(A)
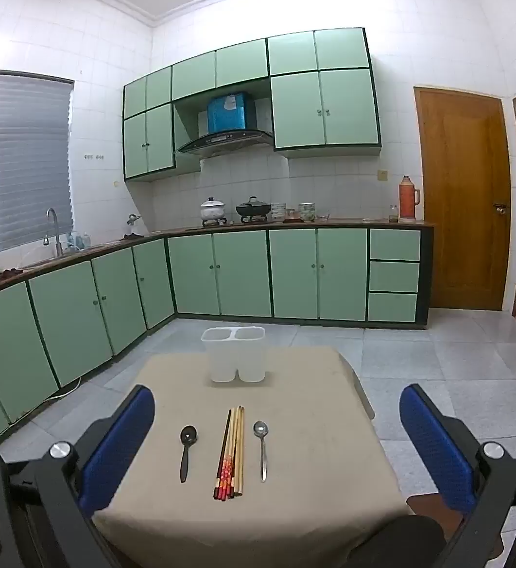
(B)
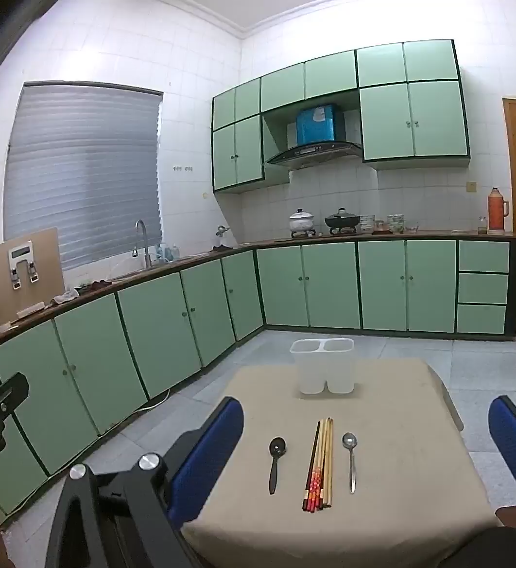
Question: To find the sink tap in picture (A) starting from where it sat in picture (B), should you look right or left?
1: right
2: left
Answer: 2

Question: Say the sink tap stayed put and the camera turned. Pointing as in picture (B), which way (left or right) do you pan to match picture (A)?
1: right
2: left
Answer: 1

